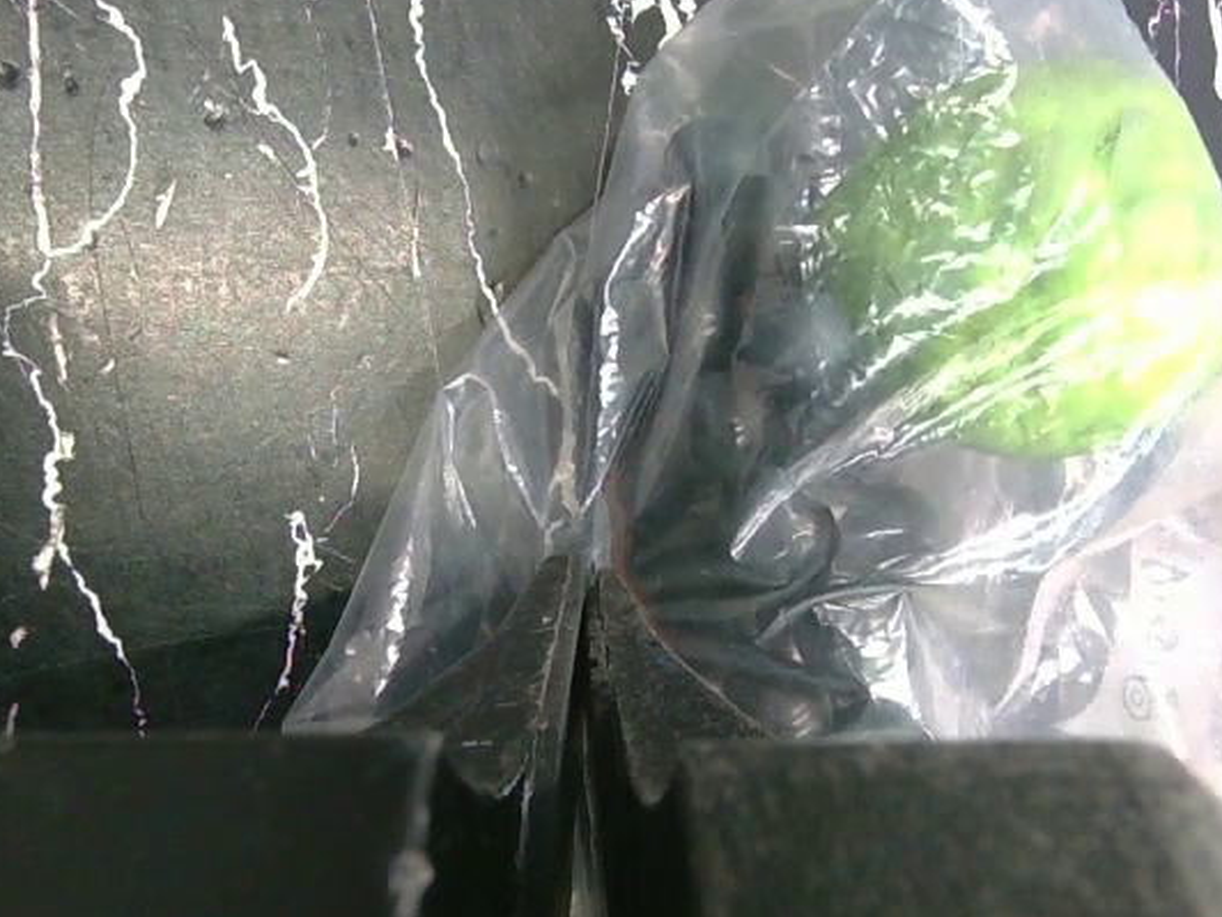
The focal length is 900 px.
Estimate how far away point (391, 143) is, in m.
0.139
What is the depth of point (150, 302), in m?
0.122
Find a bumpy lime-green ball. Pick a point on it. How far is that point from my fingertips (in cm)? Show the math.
Where the fingertips would meet: pixel (581, 585), depth ≈ 14.9 cm
Bumpy lime-green ball: pixel (1034, 256), depth ≈ 15.0 cm
Forward = object depth − fingertip depth = 15.0 − 14.9 = 0.1 cm
Right of the fingertips ≈ 7.6 cm
Down from the fingertips ≈ -5.5 cm
Total distance = √(forward² + right² + down²) = √(0.1² + 7.6² + (-5.5)²) = 9.4 cm
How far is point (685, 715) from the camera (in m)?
0.084
